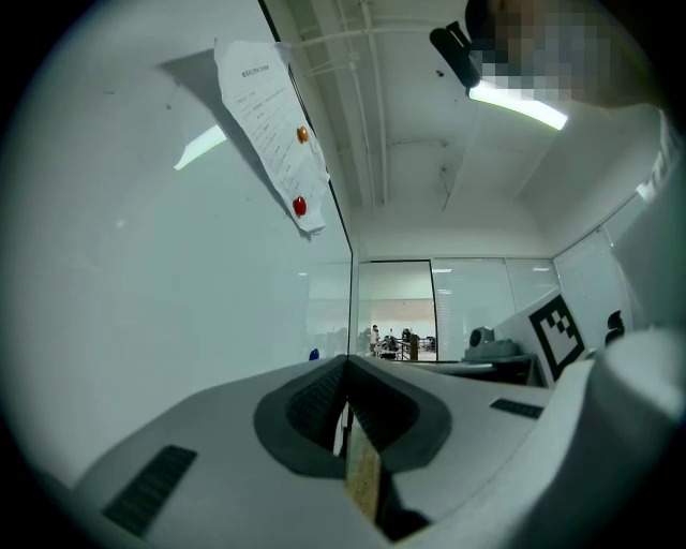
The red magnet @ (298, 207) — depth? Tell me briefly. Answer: From the viewpoint of this photo, the red magnet @ (298, 207) is 229 mm away.
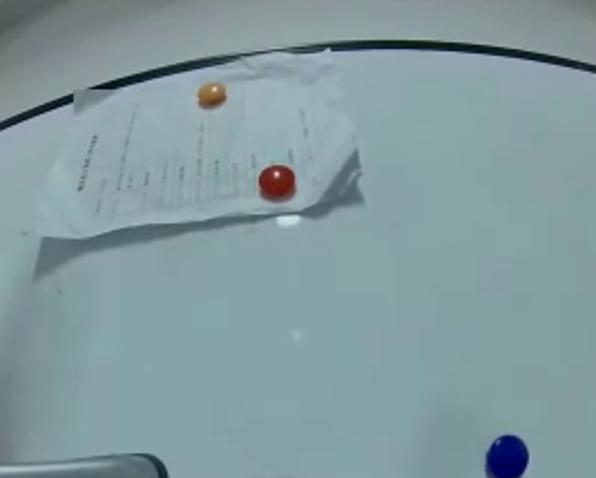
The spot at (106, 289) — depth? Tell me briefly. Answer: From the viewpoint of this photo, the spot at (106, 289) is 240 mm away.
